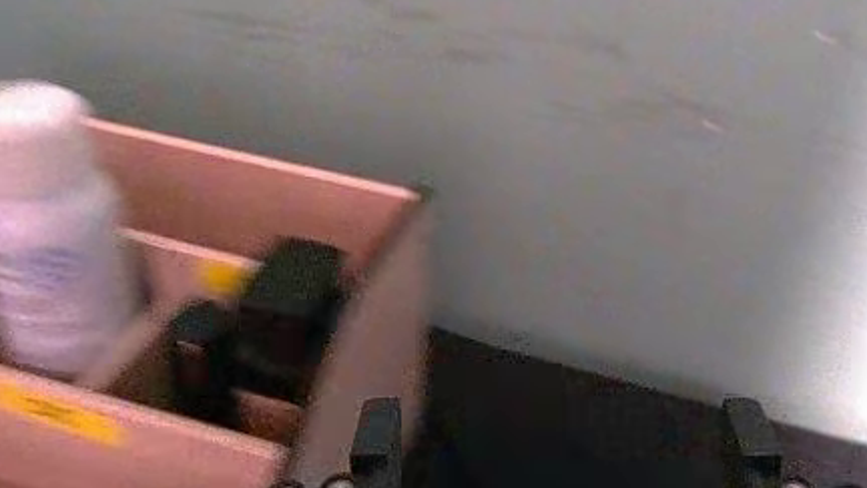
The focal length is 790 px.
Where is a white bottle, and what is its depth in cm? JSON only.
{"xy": [47, 233], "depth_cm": 25.2}
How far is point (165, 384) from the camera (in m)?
0.306
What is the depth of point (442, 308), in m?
0.463
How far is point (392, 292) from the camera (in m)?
0.303
